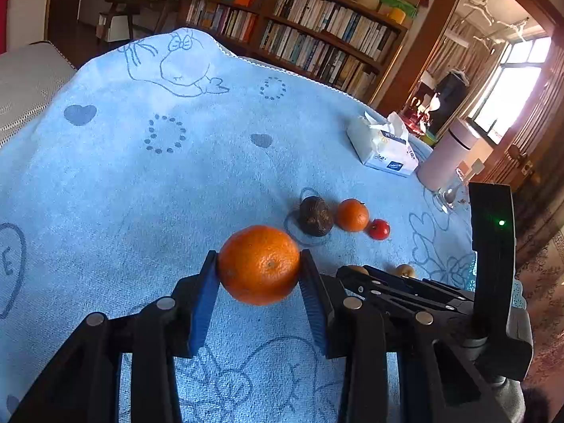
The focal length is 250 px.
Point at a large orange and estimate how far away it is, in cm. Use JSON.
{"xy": [258, 264], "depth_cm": 10.2}
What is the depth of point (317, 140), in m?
0.371
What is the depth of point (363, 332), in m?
0.060
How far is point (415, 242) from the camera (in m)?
0.296
